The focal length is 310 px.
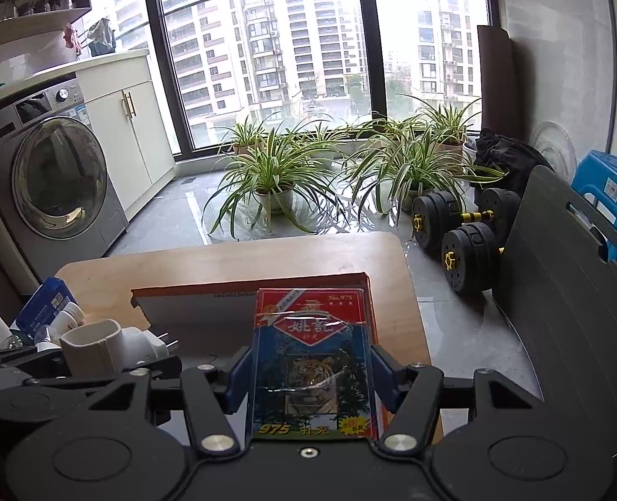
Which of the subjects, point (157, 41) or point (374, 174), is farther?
point (157, 41)

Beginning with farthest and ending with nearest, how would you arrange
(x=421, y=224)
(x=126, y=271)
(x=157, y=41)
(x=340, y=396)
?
1. (x=157, y=41)
2. (x=421, y=224)
3. (x=126, y=271)
4. (x=340, y=396)

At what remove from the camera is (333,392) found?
0.120 metres

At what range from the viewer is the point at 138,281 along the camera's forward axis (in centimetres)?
37.8

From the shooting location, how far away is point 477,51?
4.278ft

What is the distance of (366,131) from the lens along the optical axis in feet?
5.392

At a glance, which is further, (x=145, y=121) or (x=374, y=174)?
(x=145, y=121)

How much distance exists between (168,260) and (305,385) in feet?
1.141

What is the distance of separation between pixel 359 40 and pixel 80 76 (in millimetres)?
1413

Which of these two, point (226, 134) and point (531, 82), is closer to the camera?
point (531, 82)

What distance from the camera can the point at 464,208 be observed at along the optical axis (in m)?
1.087

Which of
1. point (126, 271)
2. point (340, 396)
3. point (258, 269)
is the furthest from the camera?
point (126, 271)

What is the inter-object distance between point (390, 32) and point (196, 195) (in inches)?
54.76

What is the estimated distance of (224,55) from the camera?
1.533m

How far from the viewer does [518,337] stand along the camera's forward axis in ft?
2.065

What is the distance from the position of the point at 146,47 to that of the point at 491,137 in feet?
6.522

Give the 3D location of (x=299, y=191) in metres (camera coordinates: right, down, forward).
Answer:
(-0.036, -0.228, 1.193)

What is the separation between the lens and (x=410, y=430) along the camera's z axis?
0.058 m

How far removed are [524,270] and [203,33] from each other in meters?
1.934

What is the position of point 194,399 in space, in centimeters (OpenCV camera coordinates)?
(-3.0, 3.9, 7.2)

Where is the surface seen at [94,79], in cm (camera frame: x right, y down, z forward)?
(-100.9, -84.4, 106.4)

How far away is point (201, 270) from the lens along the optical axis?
0.376 meters

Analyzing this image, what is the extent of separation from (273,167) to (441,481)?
1.130 metres
